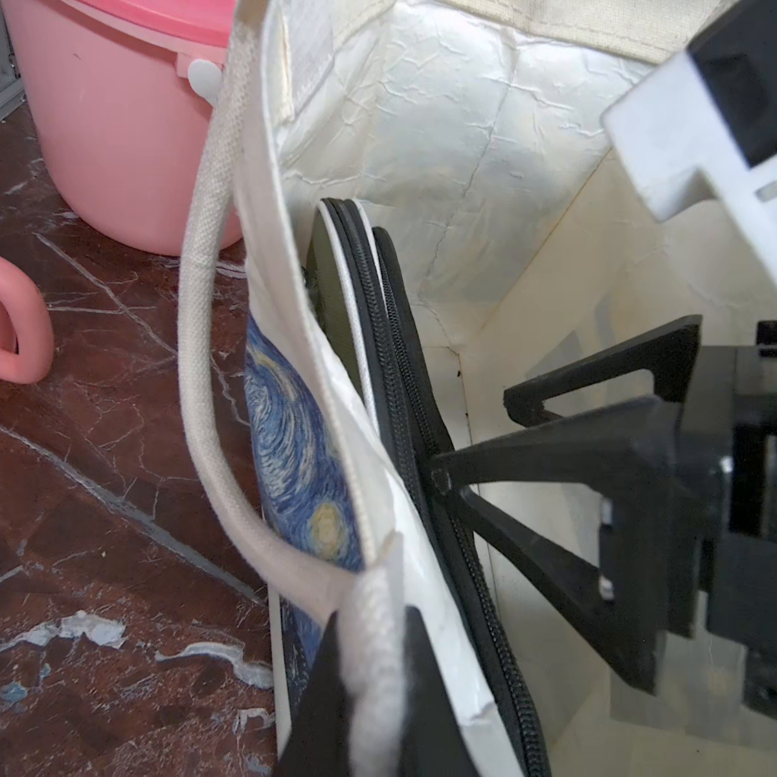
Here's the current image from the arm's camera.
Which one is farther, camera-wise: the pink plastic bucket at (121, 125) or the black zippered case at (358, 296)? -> The pink plastic bucket
